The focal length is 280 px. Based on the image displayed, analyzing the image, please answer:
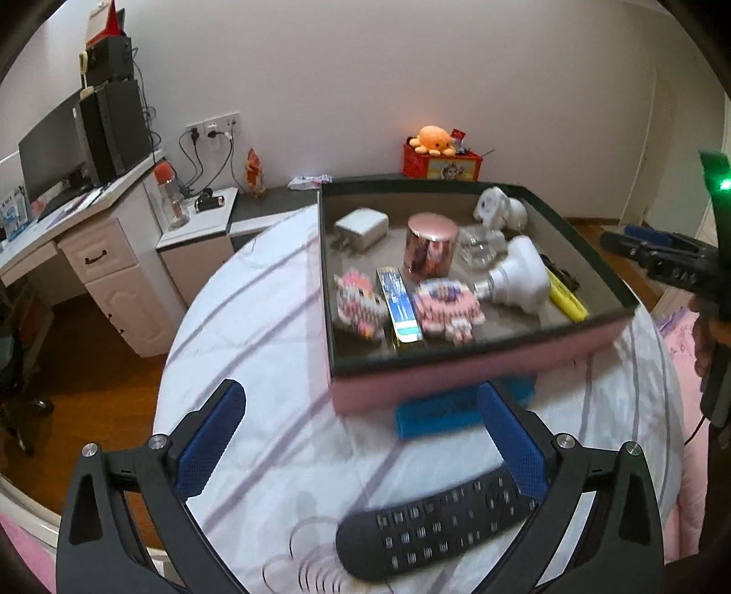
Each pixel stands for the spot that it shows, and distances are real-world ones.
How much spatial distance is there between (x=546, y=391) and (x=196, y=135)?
1.35 meters

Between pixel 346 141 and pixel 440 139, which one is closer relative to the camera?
pixel 440 139

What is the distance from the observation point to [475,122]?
1171 mm

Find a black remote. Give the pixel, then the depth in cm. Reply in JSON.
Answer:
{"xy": [439, 530], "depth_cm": 10.8}

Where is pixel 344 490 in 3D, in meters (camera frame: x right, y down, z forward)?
(-0.008, 0.110, 0.137)

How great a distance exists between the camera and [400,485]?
139 mm

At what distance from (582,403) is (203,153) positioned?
1372mm

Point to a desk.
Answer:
[66,225]

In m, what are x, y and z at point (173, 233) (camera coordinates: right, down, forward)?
(-0.702, -0.253, 0.881)

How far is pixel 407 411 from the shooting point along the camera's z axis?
163mm

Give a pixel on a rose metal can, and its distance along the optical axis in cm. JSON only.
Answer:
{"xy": [430, 249], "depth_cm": 22.9}

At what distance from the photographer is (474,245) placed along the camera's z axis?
27.5 centimetres

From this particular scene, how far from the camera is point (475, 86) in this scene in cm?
101.7

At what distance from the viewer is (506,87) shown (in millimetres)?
1024

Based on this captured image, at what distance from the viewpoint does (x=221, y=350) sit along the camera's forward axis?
8.05 inches

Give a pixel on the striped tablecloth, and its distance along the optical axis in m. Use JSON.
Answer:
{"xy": [256, 347], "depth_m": 0.208}

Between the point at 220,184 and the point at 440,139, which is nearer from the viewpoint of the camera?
the point at 440,139

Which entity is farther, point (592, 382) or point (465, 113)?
point (465, 113)

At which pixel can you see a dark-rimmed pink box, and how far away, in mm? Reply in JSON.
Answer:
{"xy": [480, 366], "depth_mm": 155}

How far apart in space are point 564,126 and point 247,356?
2140mm

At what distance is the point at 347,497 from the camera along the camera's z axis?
134 mm

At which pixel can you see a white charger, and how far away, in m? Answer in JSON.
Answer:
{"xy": [361, 229], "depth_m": 0.281}

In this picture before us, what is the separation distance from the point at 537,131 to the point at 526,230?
1.57 metres
